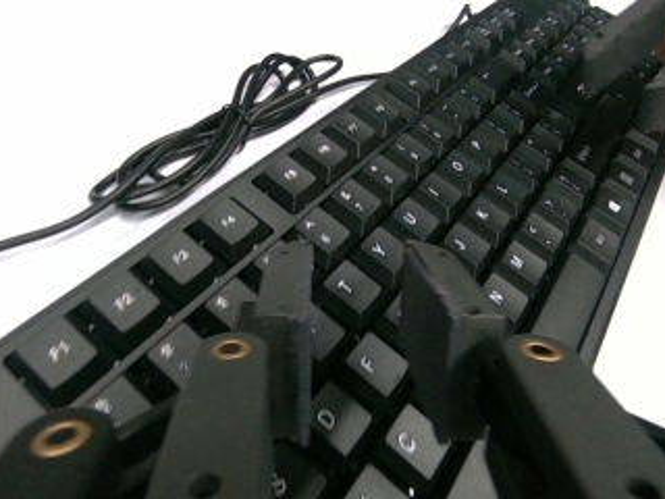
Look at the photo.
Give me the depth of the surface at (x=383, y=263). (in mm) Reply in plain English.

Somewhere near 142 mm.

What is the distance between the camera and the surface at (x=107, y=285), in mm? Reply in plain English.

The camera is 116 mm from the surface at (x=107, y=285).

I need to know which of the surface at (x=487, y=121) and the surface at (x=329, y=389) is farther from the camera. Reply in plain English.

Probably the surface at (x=487, y=121).

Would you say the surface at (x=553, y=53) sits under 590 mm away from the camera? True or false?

true

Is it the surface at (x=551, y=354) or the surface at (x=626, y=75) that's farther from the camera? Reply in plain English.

The surface at (x=626, y=75) is deeper.

